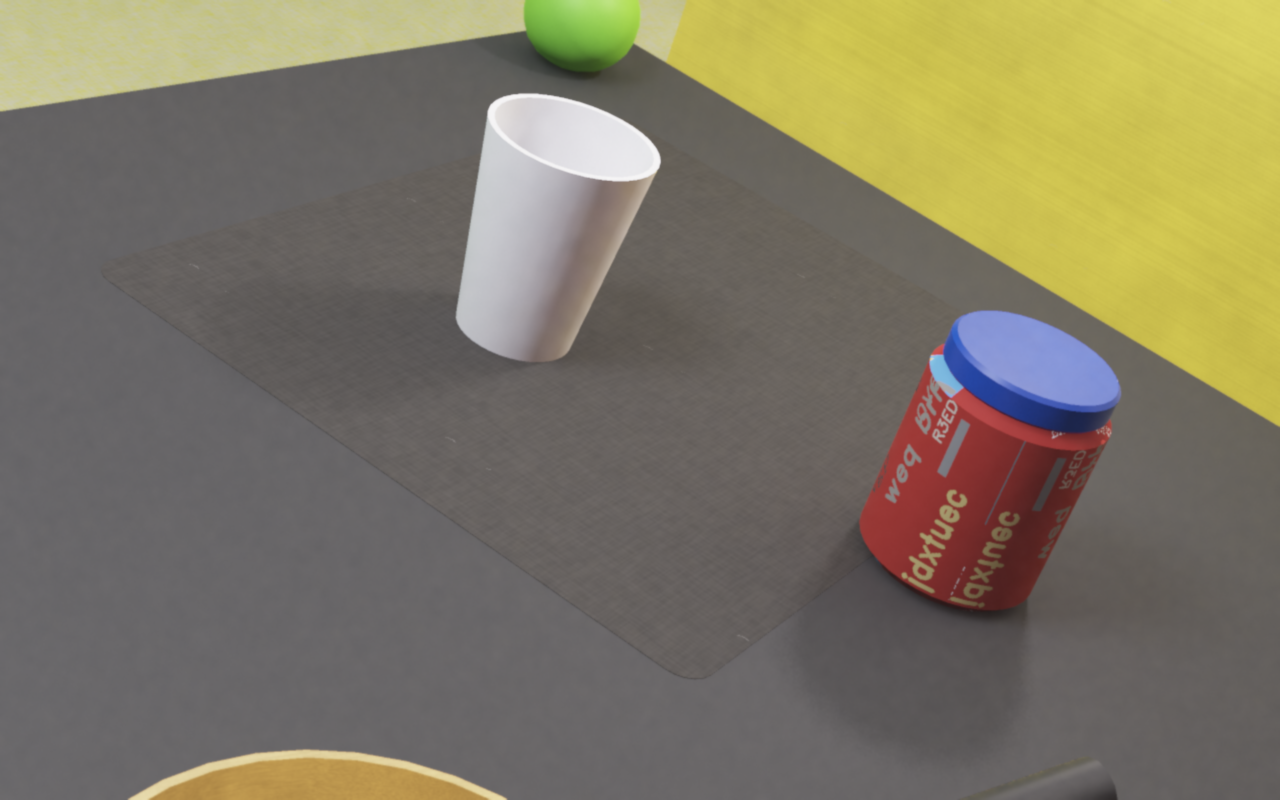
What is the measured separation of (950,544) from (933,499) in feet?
0.073

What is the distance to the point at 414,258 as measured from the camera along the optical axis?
1.047 m

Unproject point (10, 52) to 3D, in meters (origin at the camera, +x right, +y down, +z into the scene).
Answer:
(-0.792, -0.437, 2.512)

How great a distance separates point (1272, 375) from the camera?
4.380 feet

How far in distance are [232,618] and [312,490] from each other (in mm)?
98

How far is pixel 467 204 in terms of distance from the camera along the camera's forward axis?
1.120 meters

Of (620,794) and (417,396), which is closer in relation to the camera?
(620,794)

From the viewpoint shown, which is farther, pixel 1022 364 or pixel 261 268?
pixel 261 268

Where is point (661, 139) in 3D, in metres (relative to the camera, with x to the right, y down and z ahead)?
(0.014, -0.168, 1.285)

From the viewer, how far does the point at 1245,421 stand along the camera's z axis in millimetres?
1193

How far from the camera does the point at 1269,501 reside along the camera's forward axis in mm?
1113

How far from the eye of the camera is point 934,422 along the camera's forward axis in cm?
88.9

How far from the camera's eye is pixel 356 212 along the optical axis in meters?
1.071

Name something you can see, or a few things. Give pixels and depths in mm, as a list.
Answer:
- cup (547,221): 941 mm

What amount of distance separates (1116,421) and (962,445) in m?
0.291

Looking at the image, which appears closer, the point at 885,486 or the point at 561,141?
the point at 885,486

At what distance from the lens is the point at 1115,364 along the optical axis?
47.47 inches

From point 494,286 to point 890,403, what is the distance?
0.776 feet
